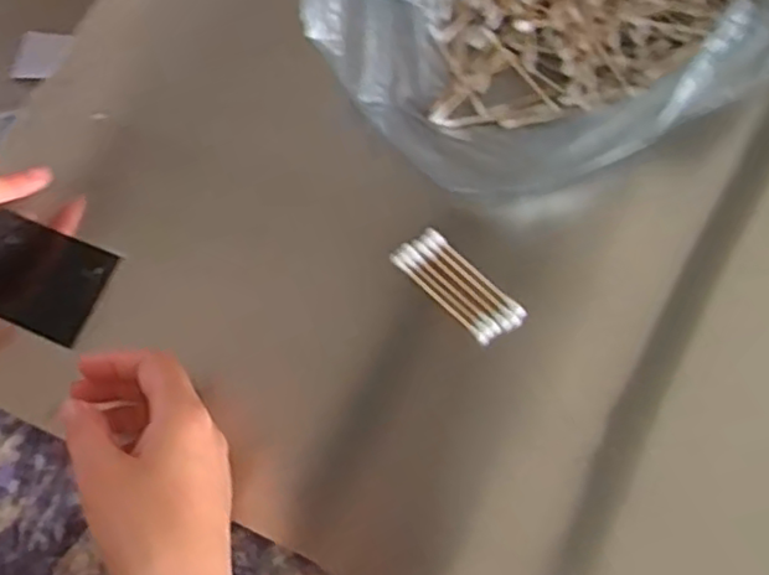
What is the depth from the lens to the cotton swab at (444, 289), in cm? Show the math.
Edge pixels: (402, 244), (500, 333)
Actual span across the line of sight ≈ 7.7 cm
Apparent span = √((500 − 402)² + (333 − 244)²) = 132 px
Focal length ≈ 740 px
Depth = focal length × actual span ÷ apparent span = 740 × 7.7 ÷ 132 = 43.2 cm
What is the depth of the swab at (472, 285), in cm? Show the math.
Edge pixels: (414, 240), (514, 328)
Actual span across the line of sight ≈ 7.8 cm
Apparent span = √((514 − 414)² + (328 − 240)²) = 133 px
Depth = focal length × actual span ÷ apparent span = 740 × 7.8 ÷ 133 = 43.4 cm
